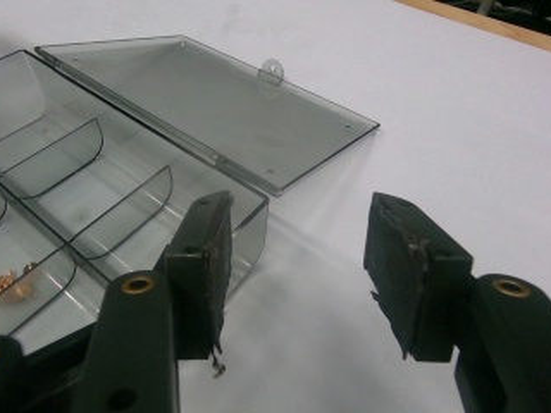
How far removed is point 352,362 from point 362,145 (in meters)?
0.14

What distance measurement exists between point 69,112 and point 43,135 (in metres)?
0.02

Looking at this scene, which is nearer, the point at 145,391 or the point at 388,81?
the point at 145,391

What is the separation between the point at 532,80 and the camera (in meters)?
0.30

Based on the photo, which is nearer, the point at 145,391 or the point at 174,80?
the point at 145,391

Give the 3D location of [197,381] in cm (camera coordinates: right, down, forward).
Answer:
(-3.2, 7.0, 14.9)

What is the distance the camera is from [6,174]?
0.18 metres

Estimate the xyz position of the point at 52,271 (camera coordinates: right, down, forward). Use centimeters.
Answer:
(-10.4, 3.0, 17.1)

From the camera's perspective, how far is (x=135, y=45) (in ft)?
1.00

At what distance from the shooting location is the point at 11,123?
23.3cm

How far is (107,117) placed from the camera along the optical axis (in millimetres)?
193

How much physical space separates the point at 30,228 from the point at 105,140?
63 millimetres

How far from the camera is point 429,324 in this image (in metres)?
0.07

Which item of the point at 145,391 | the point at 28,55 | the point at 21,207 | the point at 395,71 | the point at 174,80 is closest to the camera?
the point at 145,391

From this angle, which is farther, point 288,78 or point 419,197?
point 288,78

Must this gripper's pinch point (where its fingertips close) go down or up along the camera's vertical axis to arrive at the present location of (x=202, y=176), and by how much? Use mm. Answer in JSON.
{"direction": "up", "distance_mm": 20}

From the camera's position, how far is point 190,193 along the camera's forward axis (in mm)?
189

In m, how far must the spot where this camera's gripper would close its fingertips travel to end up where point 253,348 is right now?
0.07

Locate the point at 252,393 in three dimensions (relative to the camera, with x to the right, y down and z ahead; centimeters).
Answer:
(-0.9, 7.4, 14.8)

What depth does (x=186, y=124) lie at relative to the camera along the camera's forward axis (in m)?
0.25

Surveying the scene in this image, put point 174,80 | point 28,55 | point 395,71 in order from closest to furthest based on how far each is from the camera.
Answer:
point 28,55
point 174,80
point 395,71

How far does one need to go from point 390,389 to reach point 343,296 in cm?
4.3

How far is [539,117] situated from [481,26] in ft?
0.56

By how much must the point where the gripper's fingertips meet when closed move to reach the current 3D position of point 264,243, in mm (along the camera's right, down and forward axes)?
(-10, 11, 63)

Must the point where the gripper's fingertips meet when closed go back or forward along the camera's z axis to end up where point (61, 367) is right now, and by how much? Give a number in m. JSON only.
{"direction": "back", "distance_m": 0.053}

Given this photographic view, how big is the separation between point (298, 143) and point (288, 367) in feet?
0.45

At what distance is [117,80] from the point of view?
273 millimetres
